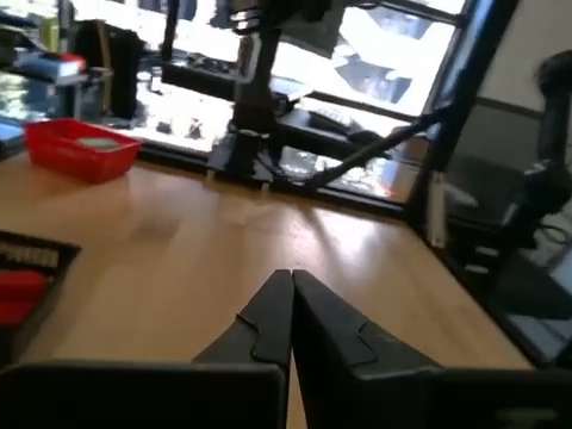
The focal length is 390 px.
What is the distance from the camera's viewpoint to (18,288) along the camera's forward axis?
0.934ft

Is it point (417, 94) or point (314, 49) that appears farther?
point (417, 94)

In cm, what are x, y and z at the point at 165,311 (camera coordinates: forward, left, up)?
(35.6, 11.5, -9.2)

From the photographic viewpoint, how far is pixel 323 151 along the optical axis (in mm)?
1174

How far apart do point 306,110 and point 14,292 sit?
4.034ft

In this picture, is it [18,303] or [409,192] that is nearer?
[18,303]

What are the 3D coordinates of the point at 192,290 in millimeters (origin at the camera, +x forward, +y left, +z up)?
(401, 100, -80)

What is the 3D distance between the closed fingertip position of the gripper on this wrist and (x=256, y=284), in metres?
0.344

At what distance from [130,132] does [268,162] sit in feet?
1.069

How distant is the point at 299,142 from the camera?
3.854 ft

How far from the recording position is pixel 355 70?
11.506 feet

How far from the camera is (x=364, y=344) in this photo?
64 mm

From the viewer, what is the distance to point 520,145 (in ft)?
5.720

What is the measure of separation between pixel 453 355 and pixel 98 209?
46.9cm

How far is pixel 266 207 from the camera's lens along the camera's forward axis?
681 mm

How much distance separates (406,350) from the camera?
6.3cm

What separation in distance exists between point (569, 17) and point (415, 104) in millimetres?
1173

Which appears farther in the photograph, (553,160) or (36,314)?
(553,160)

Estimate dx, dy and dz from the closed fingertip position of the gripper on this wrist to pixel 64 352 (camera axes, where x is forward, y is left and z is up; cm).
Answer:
(16.7, 16.9, -8.5)

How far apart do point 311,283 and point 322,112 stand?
1303mm

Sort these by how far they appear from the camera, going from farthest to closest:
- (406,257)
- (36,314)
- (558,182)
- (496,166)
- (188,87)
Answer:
(496,166)
(188,87)
(558,182)
(406,257)
(36,314)

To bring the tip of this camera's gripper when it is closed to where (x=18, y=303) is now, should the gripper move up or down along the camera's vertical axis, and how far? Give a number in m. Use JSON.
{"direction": "down", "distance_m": 0.051}

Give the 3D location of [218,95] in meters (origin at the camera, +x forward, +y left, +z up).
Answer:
(1.201, 0.215, 0.373)

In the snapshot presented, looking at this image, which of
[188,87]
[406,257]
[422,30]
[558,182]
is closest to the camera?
[406,257]

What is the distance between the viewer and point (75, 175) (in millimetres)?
573

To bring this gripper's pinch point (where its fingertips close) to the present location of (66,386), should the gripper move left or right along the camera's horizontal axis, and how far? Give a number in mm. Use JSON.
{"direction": "left", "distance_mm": 20}

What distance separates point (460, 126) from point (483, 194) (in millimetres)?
1061
